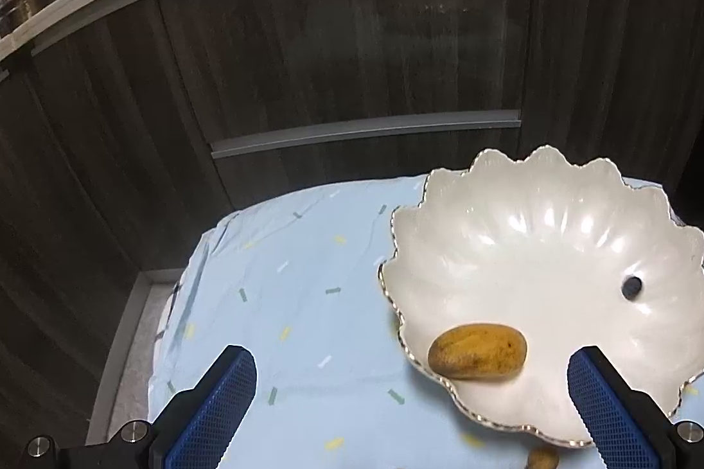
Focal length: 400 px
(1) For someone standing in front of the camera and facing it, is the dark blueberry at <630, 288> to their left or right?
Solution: Left.
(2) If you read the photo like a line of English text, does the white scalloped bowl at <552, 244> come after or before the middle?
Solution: After.
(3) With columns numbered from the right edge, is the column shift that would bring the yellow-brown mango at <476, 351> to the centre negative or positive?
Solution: Positive.
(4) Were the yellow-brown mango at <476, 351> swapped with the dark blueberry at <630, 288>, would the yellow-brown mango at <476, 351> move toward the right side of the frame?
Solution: Yes.
